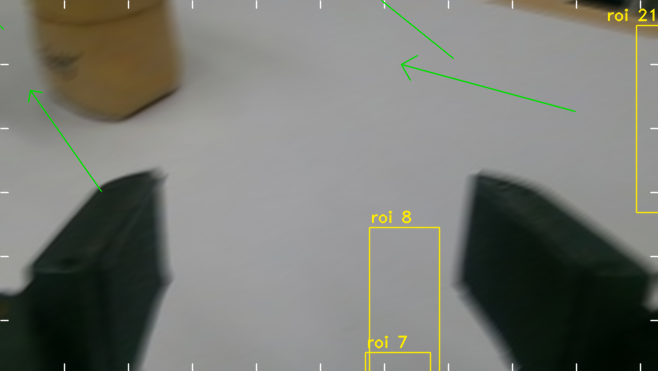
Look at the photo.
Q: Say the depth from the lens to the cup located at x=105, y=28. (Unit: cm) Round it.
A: 26 centimetres.
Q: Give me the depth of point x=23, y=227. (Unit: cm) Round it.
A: 23 centimetres.
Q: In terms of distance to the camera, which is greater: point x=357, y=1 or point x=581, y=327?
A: Point x=357, y=1.
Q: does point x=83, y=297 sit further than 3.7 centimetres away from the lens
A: Yes.
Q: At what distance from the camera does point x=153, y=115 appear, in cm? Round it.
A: 30 centimetres.
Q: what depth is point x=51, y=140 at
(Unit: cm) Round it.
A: 28 centimetres.
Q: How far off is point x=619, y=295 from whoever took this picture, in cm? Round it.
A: 8 centimetres.
